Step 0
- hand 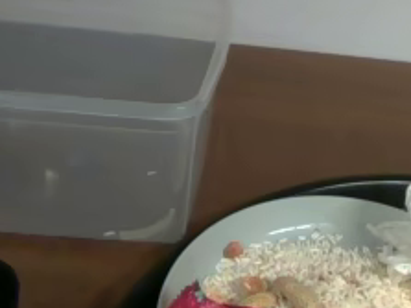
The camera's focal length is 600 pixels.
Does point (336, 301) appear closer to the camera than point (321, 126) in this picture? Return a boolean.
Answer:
True
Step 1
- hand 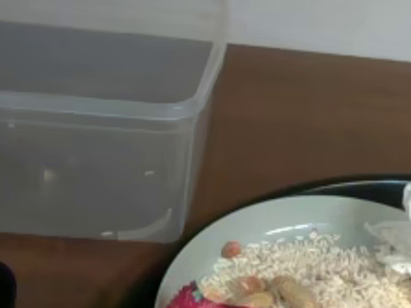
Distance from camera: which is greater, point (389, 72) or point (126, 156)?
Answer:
point (389, 72)
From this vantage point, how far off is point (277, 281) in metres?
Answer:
0.309
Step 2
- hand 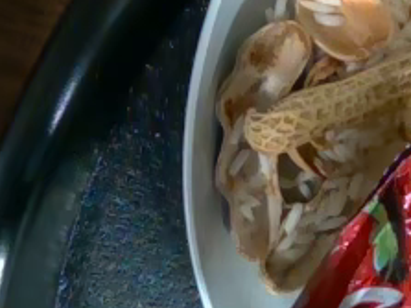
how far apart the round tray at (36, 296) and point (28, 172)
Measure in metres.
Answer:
0.030
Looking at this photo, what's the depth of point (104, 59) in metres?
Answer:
0.106
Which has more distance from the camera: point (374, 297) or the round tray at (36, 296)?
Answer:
round tray at (36, 296)
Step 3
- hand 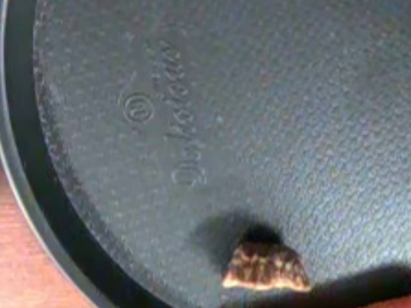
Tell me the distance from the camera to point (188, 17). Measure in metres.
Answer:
0.282
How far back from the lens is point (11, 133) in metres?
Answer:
0.280
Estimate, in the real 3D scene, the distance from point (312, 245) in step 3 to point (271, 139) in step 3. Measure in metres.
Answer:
0.068
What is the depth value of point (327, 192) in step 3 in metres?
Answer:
0.320
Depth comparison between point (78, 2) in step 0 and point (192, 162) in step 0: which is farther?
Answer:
point (78, 2) in step 0
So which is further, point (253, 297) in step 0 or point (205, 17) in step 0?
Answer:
point (205, 17) in step 0
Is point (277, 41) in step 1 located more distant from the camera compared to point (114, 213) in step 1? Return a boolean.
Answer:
True
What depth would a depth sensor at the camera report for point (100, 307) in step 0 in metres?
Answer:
0.323
